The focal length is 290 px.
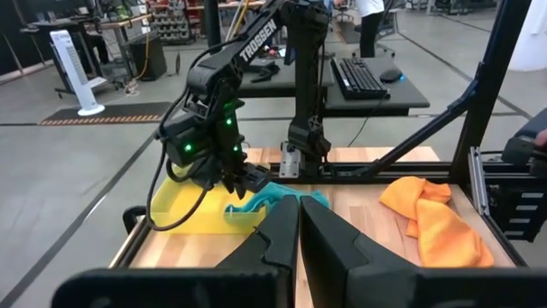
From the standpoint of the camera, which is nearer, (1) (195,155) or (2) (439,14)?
(1) (195,155)

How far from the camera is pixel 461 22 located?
555.2cm

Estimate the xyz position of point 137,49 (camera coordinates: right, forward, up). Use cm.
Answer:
(-188.2, 401.3, 144.7)

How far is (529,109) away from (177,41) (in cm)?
497.1

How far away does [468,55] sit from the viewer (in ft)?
13.817

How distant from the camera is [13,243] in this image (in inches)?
71.65

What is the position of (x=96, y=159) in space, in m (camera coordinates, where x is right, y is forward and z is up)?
(-1.608, 2.615, -0.050)

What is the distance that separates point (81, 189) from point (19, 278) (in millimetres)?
780

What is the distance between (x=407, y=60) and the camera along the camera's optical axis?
419.7 cm

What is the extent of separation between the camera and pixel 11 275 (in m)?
1.625

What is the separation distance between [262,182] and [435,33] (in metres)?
5.874

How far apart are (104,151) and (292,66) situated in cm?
232.8

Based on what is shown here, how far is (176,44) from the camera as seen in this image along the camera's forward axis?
5123 mm

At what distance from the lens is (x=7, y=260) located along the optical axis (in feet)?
5.597

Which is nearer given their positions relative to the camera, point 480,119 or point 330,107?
point 480,119

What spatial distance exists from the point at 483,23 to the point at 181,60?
546.3 cm

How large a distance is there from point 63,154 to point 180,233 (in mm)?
2744

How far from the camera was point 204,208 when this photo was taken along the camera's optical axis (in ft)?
2.308

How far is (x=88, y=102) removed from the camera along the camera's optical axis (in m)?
3.439

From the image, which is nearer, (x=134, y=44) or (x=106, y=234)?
(x=106, y=234)

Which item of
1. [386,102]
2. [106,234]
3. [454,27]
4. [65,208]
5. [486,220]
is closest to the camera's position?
[486,220]

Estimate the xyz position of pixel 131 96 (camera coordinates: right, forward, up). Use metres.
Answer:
(-1.907, 3.886, 0.772)

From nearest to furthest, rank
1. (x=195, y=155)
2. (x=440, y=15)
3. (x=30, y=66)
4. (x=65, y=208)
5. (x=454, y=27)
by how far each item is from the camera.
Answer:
(x=195, y=155)
(x=65, y=208)
(x=30, y=66)
(x=454, y=27)
(x=440, y=15)
